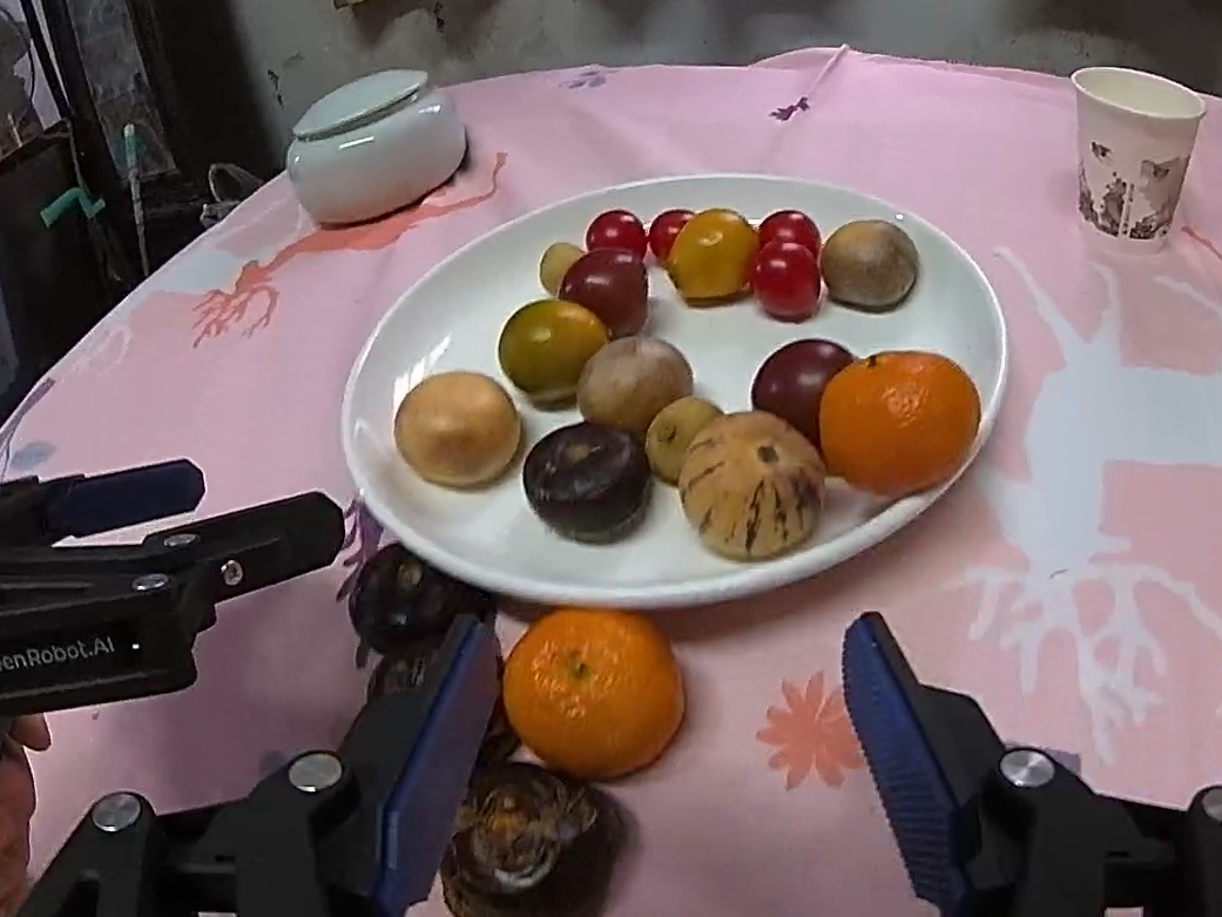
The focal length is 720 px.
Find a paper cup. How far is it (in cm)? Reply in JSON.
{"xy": [1141, 121], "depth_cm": 25.4}
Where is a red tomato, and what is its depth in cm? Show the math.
Position in the image: (783, 275)
Edges: (785, 242), (785, 319)
Size in the image = 319 - 242 = 77 px
True size ≈ 3.3 cm
Depth = focal length * true size / size in the image = 720 * 3.3 / 77 = 30.9 cm
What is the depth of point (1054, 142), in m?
0.39
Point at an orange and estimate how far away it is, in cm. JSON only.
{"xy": [594, 683], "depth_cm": 16.7}
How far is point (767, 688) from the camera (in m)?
0.19
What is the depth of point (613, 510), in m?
0.22
